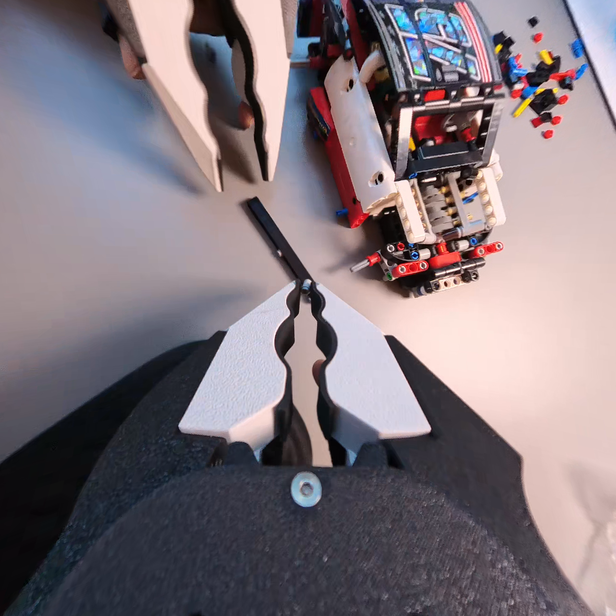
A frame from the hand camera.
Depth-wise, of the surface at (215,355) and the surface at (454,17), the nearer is the surface at (215,355).
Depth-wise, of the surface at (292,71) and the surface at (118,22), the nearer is the surface at (118,22).
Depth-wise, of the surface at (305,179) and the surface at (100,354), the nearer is the surface at (100,354).
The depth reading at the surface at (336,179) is 0.196 m.
